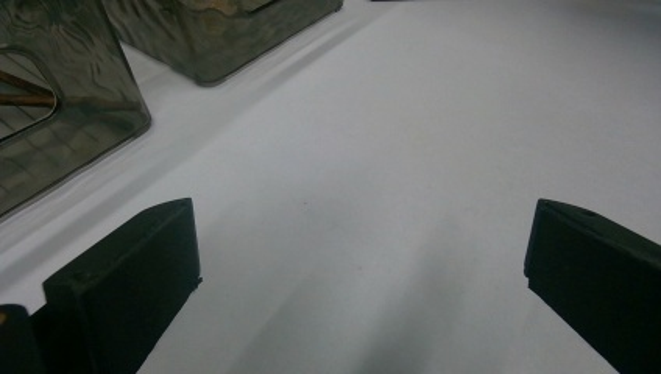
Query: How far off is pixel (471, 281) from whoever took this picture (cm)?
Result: ~14.2cm
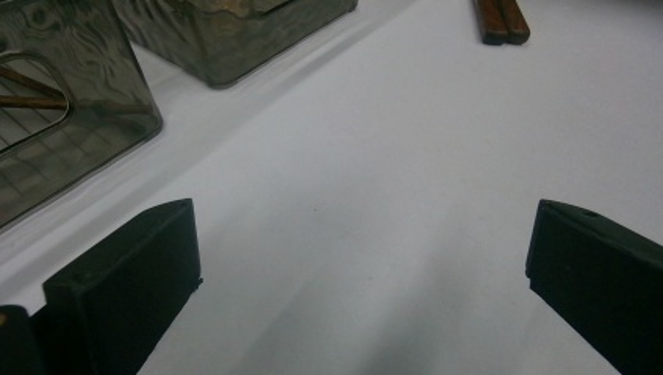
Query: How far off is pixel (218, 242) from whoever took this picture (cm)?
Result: ~14.6cm
